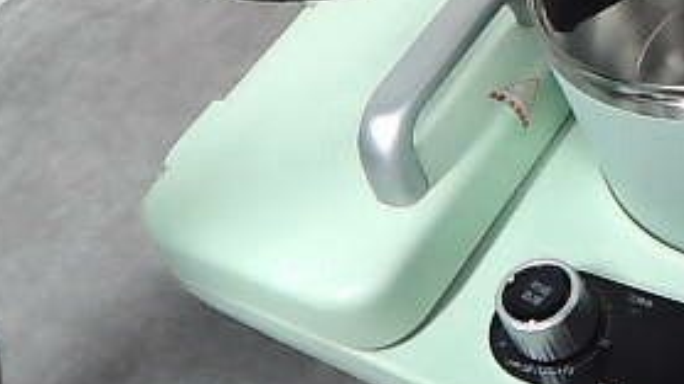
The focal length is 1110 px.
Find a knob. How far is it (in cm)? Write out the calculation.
Position in the image: (547, 311)
Edge pixels: (511, 275), (584, 348)
Size in the image = √((584 - 511)² + (348 - 275)²) = 103 px
True size ≈ 3.7 cm
Depth = focal length × true size / size in the image = 1110 × 3.7 / 103 = 39.9 cm
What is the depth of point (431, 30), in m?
0.465
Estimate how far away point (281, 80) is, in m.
0.558
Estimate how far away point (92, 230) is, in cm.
69.0
